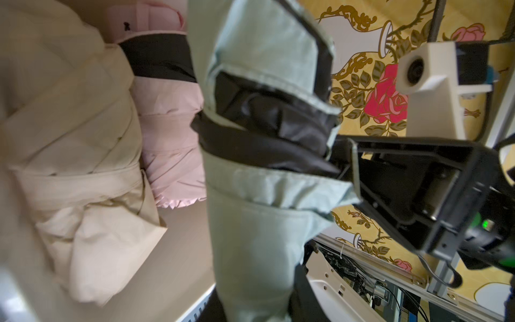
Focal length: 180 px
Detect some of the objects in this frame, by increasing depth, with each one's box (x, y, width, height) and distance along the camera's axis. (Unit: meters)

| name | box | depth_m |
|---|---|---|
| beige folded umbrella | [0, 0, 166, 305] | 0.093 |
| pink folded umbrella | [107, 2, 99, 206] | 0.151 |

